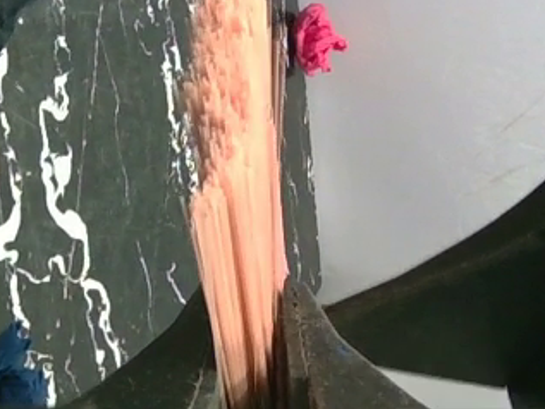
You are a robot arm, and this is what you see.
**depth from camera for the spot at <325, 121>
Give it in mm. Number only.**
691

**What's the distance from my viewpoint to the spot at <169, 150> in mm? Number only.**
412

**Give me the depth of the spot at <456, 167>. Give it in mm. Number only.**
668

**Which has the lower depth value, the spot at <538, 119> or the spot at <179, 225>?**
spot at <179, 225>

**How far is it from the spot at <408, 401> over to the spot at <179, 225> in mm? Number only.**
347

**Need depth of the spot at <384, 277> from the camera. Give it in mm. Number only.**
718

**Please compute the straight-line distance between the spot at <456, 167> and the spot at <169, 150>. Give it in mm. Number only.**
355

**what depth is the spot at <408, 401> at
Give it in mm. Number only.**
83

